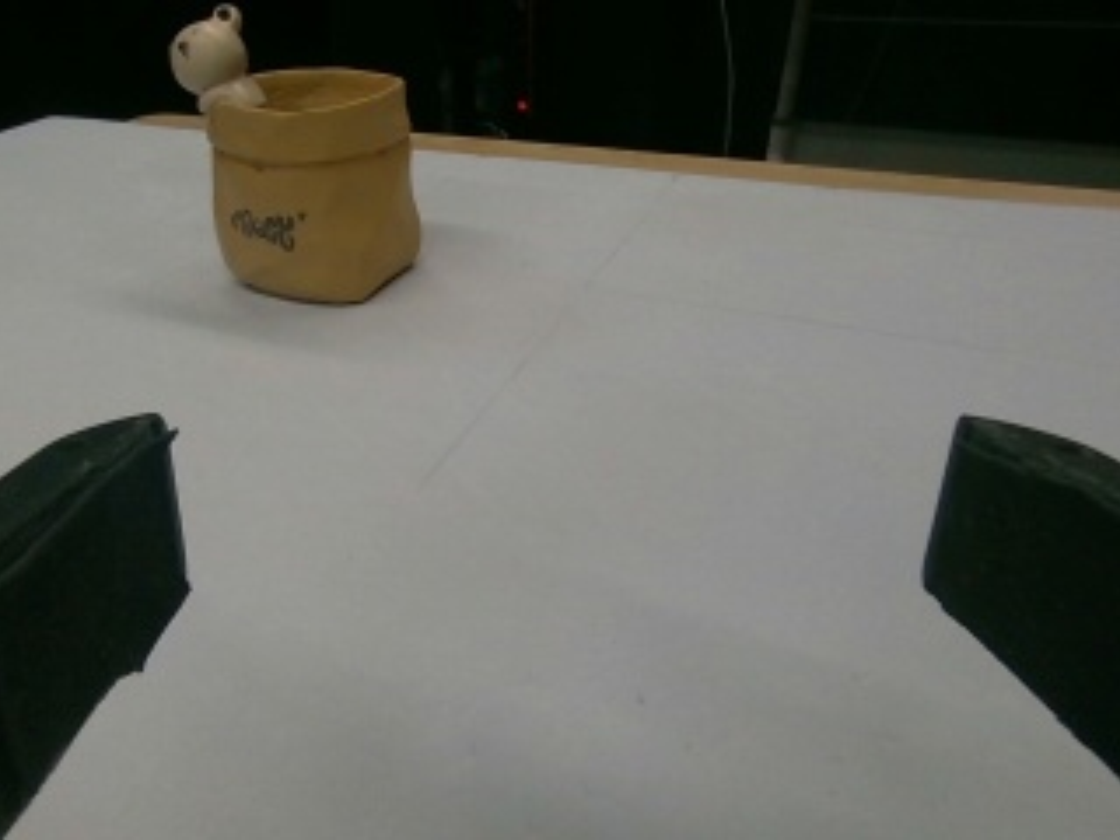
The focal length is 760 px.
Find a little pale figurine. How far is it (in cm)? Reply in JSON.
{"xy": [208, 54], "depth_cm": 27.0}
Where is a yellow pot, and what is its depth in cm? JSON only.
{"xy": [313, 152], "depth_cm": 27.1}
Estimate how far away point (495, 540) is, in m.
0.20
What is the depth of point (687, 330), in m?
0.28
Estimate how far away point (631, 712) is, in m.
0.15
